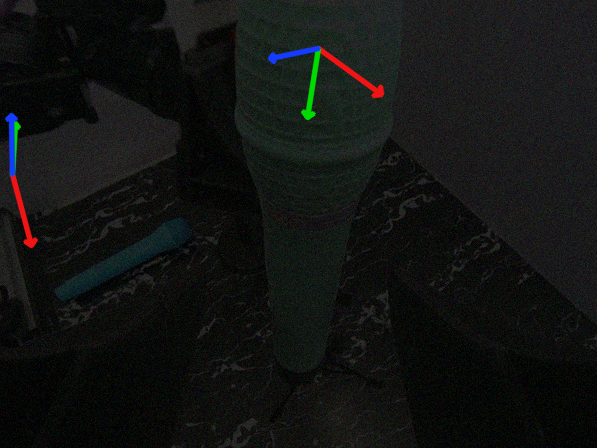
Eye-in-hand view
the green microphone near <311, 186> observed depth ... 102 mm
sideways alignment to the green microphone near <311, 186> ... right 5 mm
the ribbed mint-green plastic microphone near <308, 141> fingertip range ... 70 mm
